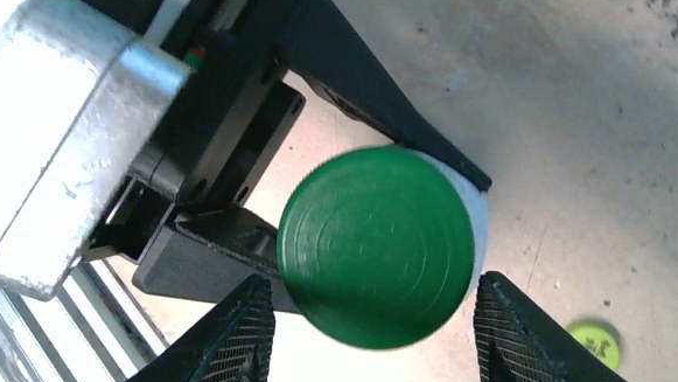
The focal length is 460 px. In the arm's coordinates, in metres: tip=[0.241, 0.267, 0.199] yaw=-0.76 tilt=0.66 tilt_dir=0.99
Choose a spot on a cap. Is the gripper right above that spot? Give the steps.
Cap: at (377, 244)
Where the gripper would land: (373, 297)
Offset right in the image ≈ 0.002 m
Offset up in the image ≈ 0.011 m
Image right, in the arm's axes = (cos(yaw), sin(yaw)) = (cos(-0.76), sin(-0.76)) = (0.725, -0.689)
Image up, in the arm's axes = (-sin(yaw), cos(yaw)) = (0.689, 0.725)
Move = offset right × image right + offset up × image up = 0.002 × (0.725, -0.689) + 0.011 × (0.689, 0.725) = (0.009, 0.007) m
Target = tip + move = (0.241, 0.267) + (0.009, 0.007) = (0.250, 0.274) m
Length of the move = √(0.009² + 0.007²) = 0.011 m
Lined up (within 0.02 m)? 0.011 < 0.02, so yes
